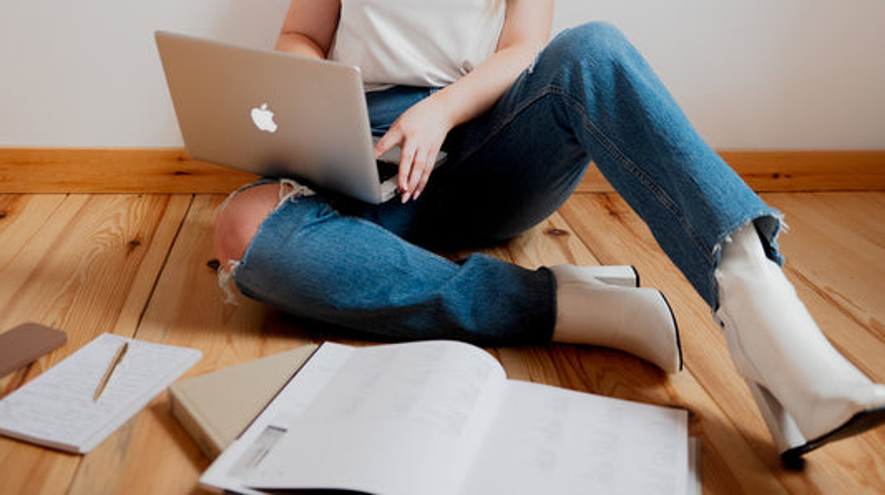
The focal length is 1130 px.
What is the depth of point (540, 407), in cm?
117.8
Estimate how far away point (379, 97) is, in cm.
156.9
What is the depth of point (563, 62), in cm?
130.7
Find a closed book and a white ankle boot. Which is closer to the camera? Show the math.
Closed book: pixel (231, 397), depth ≈ 118.4 cm
White ankle boot: pixel (615, 316), depth ≈ 134.5 cm
Comparison: 118.4 < 134.5
Answer: closed book
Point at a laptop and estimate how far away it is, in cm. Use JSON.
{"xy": [278, 115], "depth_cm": 129.4}
